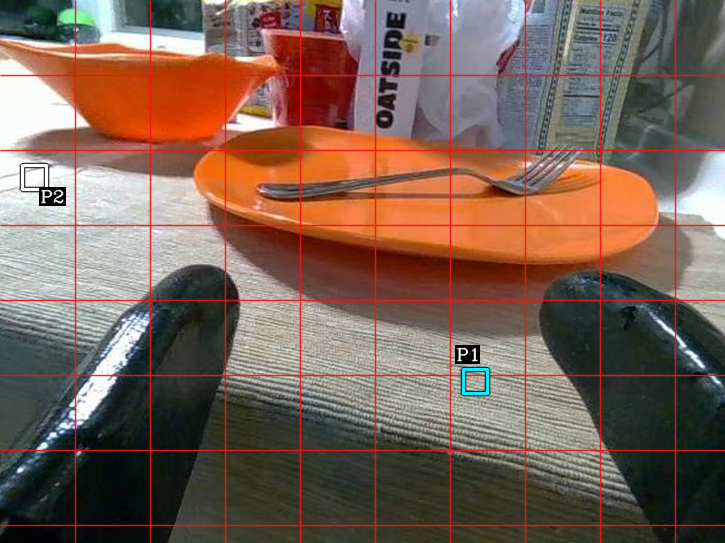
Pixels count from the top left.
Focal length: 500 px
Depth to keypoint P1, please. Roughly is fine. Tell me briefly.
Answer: It's 120 mm away.
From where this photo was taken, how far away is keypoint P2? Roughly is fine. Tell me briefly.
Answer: The camera is 250 mm from keypoint P2.
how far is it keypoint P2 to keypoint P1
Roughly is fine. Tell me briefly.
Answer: It comes to 245 mm.
